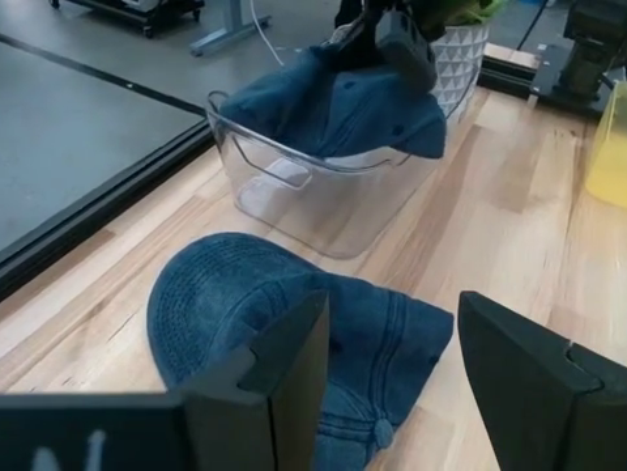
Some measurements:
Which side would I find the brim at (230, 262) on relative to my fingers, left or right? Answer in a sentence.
With the gripper as reference, the brim at (230, 262) sits to the left.
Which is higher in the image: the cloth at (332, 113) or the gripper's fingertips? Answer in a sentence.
The cloth at (332, 113) is higher in the image.
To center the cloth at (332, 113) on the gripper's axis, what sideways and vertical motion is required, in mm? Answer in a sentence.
The sideways and vertical offset from the gripper's axis to the cloth at (332, 113) is 32 mm left and 34 mm up.
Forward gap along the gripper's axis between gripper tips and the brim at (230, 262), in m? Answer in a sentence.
The remaining forward travel before the fingers are even with the brim at (230, 262) is 0.190 m.
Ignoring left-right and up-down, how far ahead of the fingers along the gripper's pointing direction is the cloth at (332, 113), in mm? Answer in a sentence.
The approach depth from the fingertips to the cloth at (332, 113) is about 276 mm.
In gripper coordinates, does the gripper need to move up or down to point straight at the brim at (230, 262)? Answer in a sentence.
To aim directly at the brim at (230, 262), the end effector must shift, in its own frame, down.
